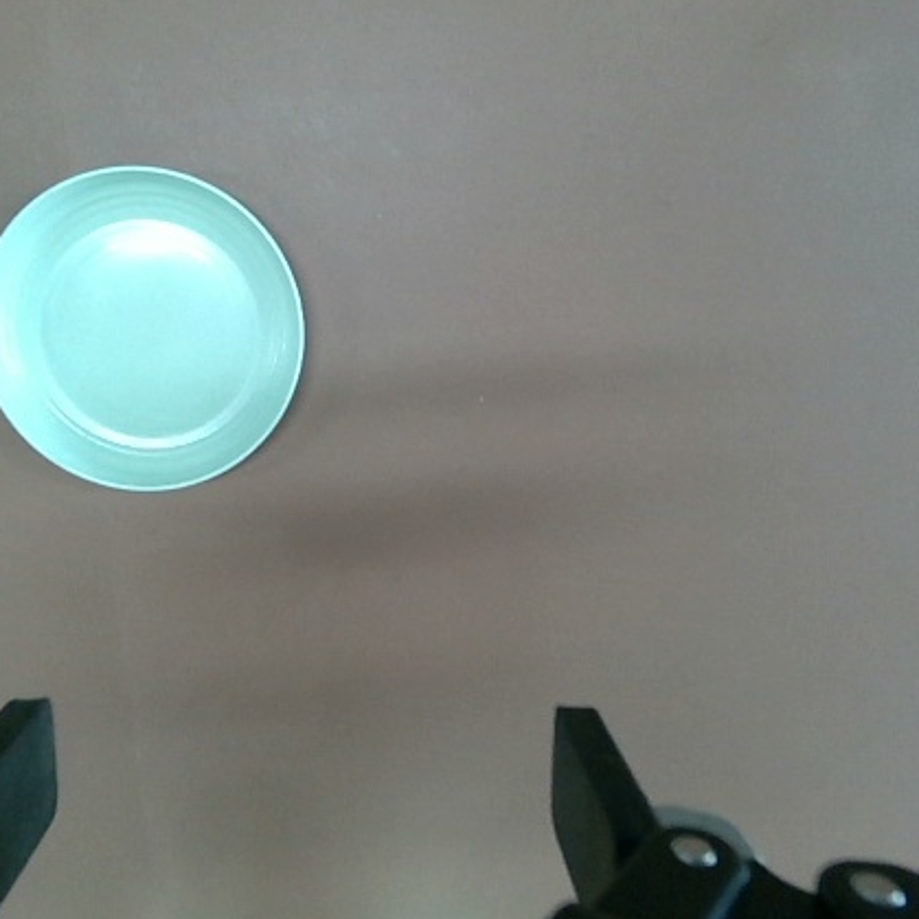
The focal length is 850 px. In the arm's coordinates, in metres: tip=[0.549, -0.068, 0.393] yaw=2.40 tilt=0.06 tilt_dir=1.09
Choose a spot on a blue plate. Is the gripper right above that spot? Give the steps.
Blue plate: pixel (139, 310)
Going straight down, the gripper lands at: (335, 401)
Gap right in the picture ~ -0.123 m
Gap up in the picture ~ 0.061 m
Picture right, in the arm's axes = (cos(yaw), sin(yaw)) = (cos(2.40), sin(2.40)) = (-0.737, 0.675)
Picture up, in the arm's axes = (-sin(yaw), cos(yaw)) = (-0.675, -0.737)
Move = gap right * picture right + gap up * picture up = -0.123 * (-0.737, 0.675) + 0.061 * (-0.675, -0.737) = (0.049, -0.128) m
Target = tip + move = (0.549, -0.068) + (0.049, -0.128) = (0.598, -0.196) m
Distance to move = sqrt(0.049**2 + (-0.128)**2) = 0.137 m
Lined up (within 0.02 m)? 0.137 >= 0.02, so no
